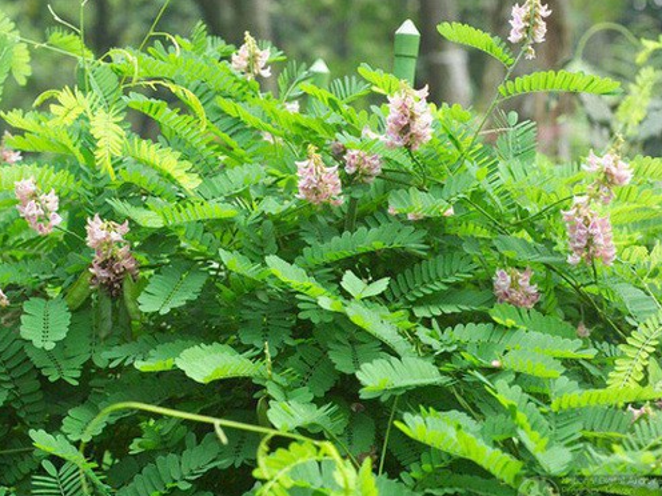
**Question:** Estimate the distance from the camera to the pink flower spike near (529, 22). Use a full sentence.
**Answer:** The z-distance from the camera to the pink flower spike near (529, 22) is 4.3 ft.

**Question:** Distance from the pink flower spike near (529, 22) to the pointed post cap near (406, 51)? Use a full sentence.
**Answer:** The distance of the pointed post cap near (406, 51) from the pink flower spike near (529, 22) is about 0.4 ft.

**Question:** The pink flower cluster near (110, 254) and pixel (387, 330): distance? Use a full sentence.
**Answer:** The pink flower cluster near (110, 254) and pixel (387, 330) are 0.8 ft apart.

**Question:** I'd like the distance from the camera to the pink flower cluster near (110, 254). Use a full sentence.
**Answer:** Measured from the camera, the pink flower cluster near (110, 254) is 4.1 ft away.

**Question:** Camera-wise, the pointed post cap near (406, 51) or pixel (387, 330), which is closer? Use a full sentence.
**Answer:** In the depth comparison of the pointed post cap near (406, 51) and pixel (387, 330), the closer one is pixel (387, 330).

